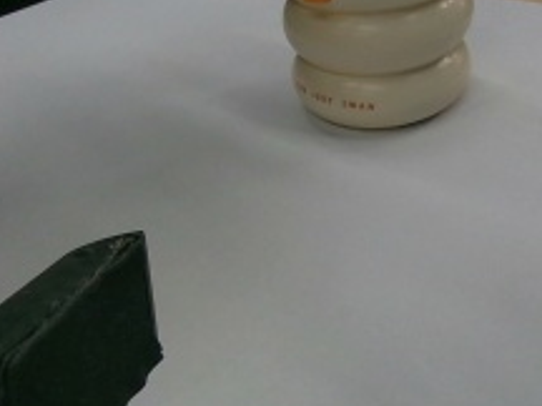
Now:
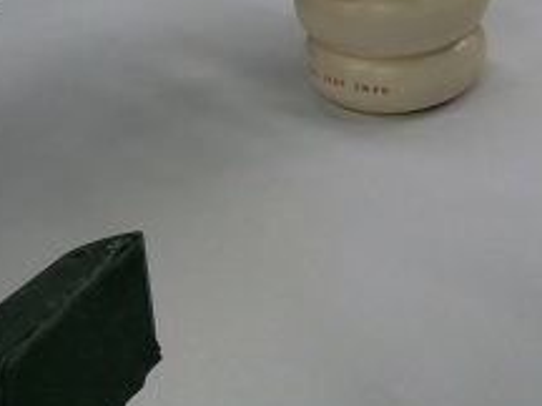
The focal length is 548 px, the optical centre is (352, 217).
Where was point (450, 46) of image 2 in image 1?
[434, 63]
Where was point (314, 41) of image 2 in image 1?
[303, 60]
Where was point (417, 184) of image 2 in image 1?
[404, 197]
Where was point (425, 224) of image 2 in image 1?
[411, 236]
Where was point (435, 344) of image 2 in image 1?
[420, 353]
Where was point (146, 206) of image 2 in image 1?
[139, 223]
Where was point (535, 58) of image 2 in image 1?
[519, 74]
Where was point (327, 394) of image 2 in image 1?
[315, 403]
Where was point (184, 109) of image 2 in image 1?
[177, 126]
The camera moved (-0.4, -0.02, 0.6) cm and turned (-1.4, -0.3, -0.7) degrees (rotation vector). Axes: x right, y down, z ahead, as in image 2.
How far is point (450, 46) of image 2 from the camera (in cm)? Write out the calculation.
Match in image 1: (434, 63)
Lens distortion: small
With the camera's turn undone = (434, 63) rotated by (1.4, 0.3, 0.7) degrees = (440, 49)
Shift in x = 440 − 450 = -10 px
Pixels from centre = 440 − 352 = 88 px
Depth = (focal length × move right − pixels from centre × move ahead) ÷ shift = (548 × (-0.4) − 88 × 0.6) ÷ (-10) = (-219.2 − 52.8) ÷ (-10) = -272 ÷ (-10) = 27.2 cm
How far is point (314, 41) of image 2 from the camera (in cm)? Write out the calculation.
Match in image 1: (303, 60)
Lens distortion: small
With the camera's turn undone = (303, 60) rotated by (1.4, 0.3, 0.7) degrees = (308, 45)
Shift in x = 308 − 314 = -6 px, too small to triangulate
Depth ≈ 28.8 cm
